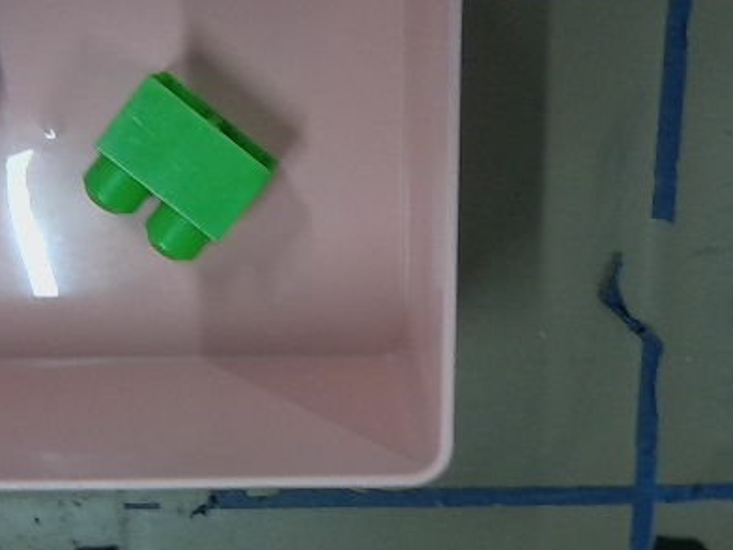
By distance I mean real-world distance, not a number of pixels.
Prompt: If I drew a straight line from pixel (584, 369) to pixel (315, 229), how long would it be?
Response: Close to 14.0 cm.

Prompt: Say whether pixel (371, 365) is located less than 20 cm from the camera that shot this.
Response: Nope

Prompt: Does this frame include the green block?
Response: Yep

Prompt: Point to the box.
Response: (447, 174)

